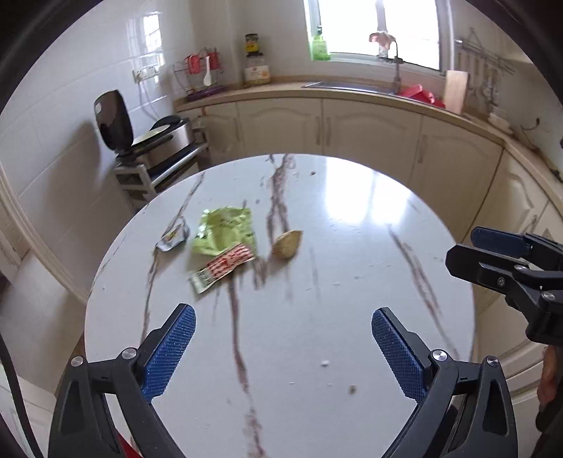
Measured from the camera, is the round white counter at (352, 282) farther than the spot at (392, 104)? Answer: No.
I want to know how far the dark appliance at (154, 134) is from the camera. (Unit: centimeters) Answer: 75.6 cm.
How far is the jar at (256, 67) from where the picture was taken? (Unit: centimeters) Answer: 109.2 cm.
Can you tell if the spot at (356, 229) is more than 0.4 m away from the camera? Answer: No.
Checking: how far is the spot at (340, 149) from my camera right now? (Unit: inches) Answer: 37.3 in.
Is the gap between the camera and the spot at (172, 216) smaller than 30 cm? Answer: No.
